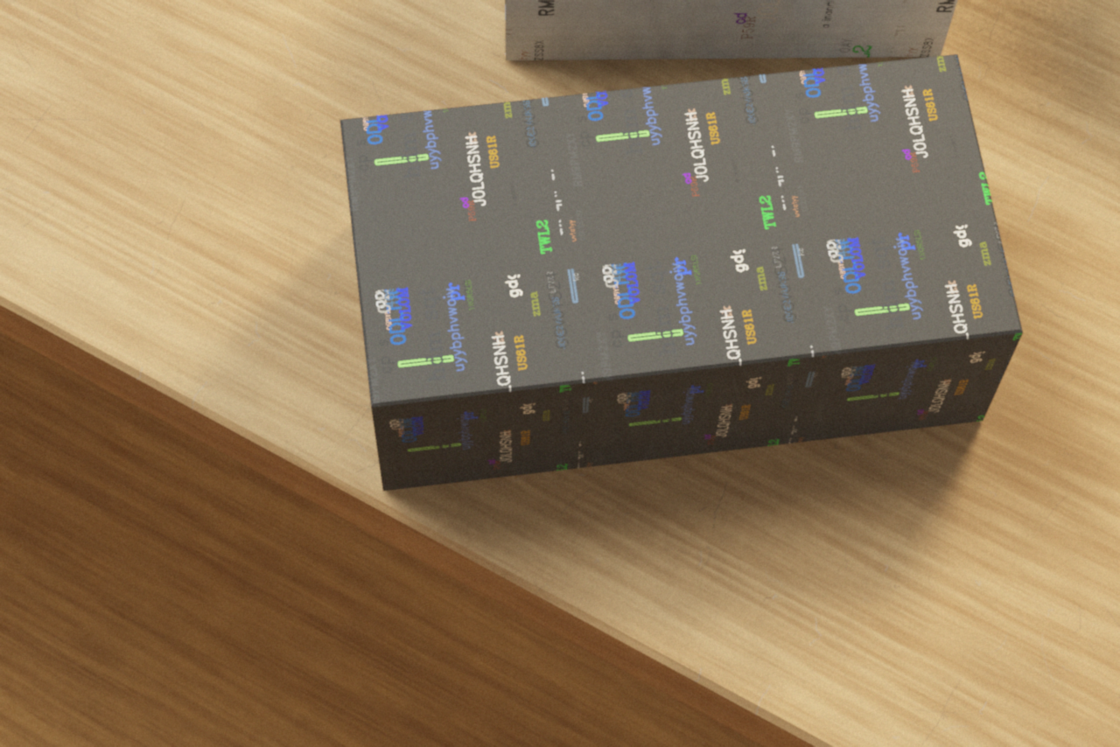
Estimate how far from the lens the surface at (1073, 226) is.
around 29.5 inches
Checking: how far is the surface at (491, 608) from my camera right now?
around 53.9 inches
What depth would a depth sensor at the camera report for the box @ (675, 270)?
around 26.3 inches
